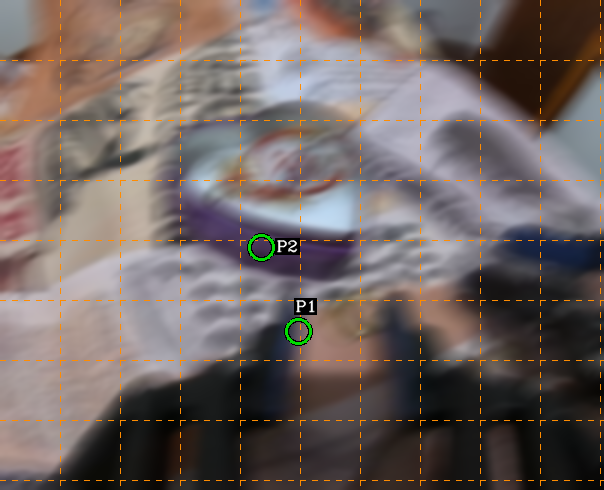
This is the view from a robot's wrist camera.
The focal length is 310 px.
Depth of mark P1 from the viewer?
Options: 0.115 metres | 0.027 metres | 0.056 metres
0.115 metres

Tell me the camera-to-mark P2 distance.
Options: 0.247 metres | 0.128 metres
0.128 metres

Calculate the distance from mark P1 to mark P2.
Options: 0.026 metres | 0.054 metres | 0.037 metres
0.037 metres

